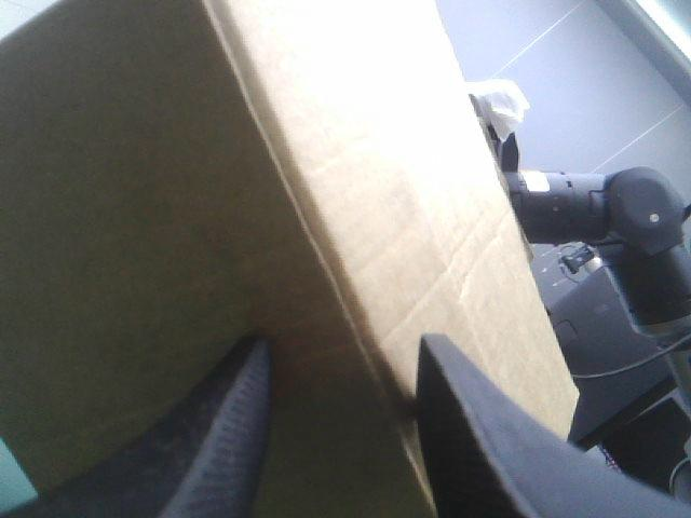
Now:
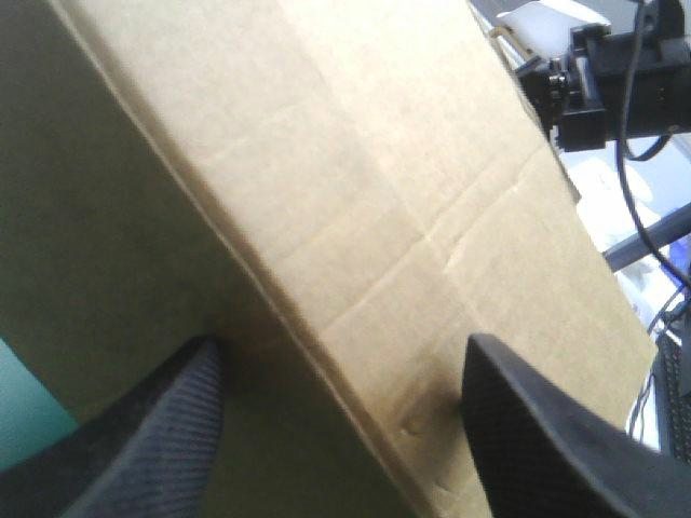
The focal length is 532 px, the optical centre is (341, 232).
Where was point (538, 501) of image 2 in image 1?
on the gripper
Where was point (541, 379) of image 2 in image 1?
on the gripper
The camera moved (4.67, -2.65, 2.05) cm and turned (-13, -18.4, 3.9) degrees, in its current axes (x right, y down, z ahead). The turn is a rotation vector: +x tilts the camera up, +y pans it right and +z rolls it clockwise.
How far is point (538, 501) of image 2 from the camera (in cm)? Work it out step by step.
In image 1: it moves with the camera, so can't triangulate
Depth ≈ 8.1 cm
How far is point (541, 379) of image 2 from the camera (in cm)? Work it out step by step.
In image 1: it moves with the camera, so can't triangulate
Depth ≈ 9.5 cm
